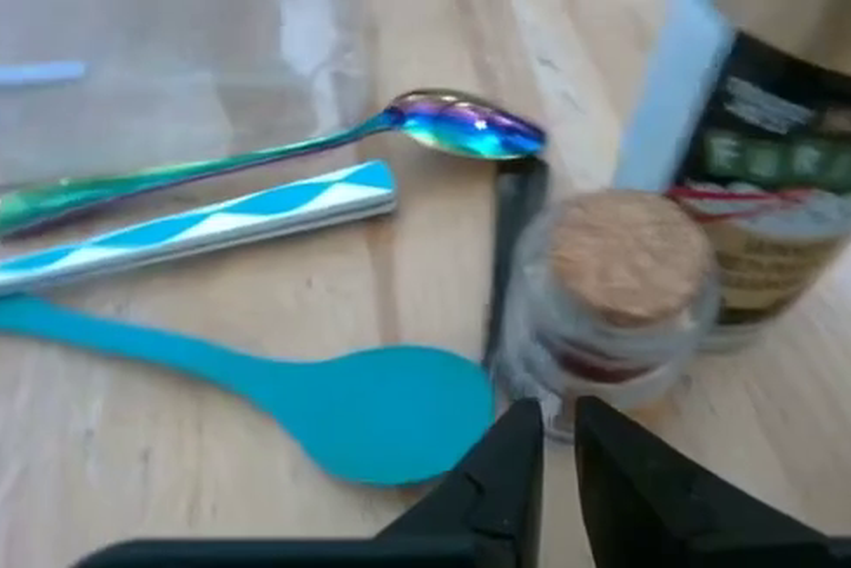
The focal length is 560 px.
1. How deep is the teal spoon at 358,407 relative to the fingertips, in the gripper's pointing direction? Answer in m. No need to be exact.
0.02 m.
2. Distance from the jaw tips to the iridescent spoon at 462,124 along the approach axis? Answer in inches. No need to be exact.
4 in.
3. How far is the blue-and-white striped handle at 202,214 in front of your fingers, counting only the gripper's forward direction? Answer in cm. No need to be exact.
7 cm.
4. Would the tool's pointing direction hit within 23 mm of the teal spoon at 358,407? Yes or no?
No.
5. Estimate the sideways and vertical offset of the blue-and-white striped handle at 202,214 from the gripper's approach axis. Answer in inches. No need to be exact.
4 in to the left; 1 in up.
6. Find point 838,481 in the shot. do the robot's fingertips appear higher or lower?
Higher.
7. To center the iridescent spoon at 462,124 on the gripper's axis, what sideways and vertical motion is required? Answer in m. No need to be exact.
0.02 m to the left; 0.05 m up.
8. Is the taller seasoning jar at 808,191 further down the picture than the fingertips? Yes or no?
No.
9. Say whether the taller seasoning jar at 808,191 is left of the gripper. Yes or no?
No.
